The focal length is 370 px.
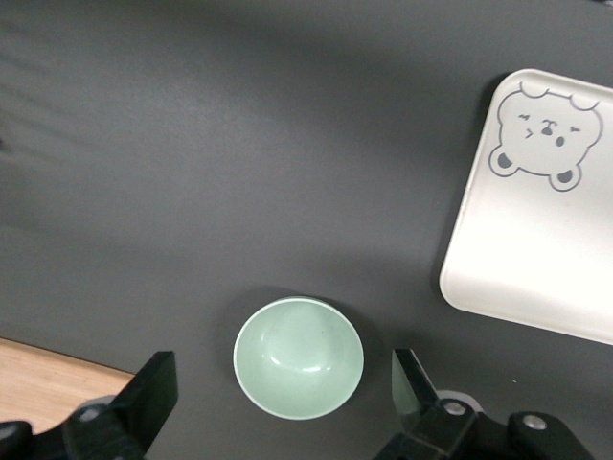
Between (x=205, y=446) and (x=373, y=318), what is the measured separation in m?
0.263

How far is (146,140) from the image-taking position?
403 millimetres

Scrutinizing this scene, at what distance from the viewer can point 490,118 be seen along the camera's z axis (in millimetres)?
393

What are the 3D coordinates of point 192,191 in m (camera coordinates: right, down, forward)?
(-0.130, -0.047, 0.411)

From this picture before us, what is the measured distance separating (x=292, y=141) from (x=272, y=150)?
24 mm

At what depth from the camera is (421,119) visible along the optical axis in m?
0.396

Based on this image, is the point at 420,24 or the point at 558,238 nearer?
the point at 420,24

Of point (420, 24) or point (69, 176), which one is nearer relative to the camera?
point (420, 24)

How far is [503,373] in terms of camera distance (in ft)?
1.439

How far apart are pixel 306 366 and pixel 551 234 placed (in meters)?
0.312

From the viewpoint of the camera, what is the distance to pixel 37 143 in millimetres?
405

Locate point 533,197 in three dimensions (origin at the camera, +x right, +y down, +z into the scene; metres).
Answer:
(0.246, -0.040, 0.405)

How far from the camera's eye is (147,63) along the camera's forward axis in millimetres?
391

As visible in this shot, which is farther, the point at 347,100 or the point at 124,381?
the point at 124,381

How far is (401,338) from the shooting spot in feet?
1.421

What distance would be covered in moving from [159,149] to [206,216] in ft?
0.290

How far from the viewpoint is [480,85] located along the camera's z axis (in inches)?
15.35

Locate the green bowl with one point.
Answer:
(298, 357)
